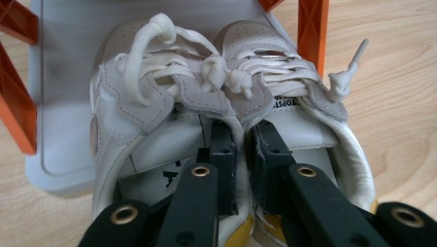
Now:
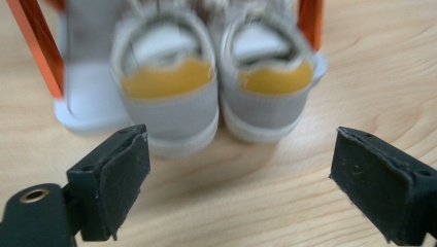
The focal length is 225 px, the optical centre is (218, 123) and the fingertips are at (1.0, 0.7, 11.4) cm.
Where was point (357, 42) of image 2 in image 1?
[359, 67]
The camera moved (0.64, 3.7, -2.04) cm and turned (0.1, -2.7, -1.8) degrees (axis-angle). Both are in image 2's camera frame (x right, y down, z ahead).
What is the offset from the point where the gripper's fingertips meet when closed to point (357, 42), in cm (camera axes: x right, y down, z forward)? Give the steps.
Same point in image 1: (359, 67)
Lens distortion: small
Without the rotation = (359, 67) rotated by (-0.1, 2.7, 1.8) degrees = (376, 70)
Parallax in y = 70 - 42 = 28 px
Pixels from centre = 70 - 123 = -53 px
Depth = (focal length * move down - pixels from centre * move ahead) / parallax = (225 * 3.7 - (-53) * (-2.04)) / 28 = (832.5 - 108.12) / 28 = 724.38 / 28 = 25.9 cm
Right of the camera ≈ 16.2 cm
Down from the camera ≈ -9.5 cm
Offset = (right, down, depth) - fingertips = (16.2, -9.5, 25.9) - (1.0, 0.7, 11.4) = (15.2, -10.2, 14.5) cm
Would the fingertips close on that exact spot? no
